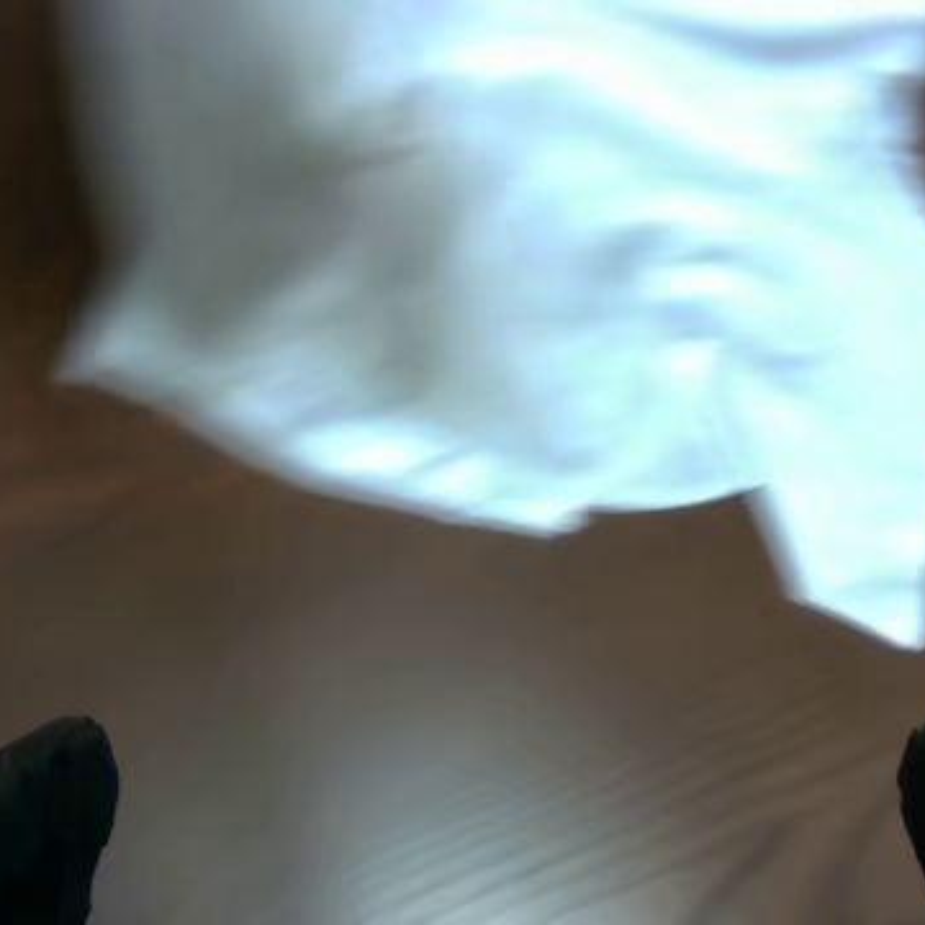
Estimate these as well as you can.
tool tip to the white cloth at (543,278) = 8.6 in.
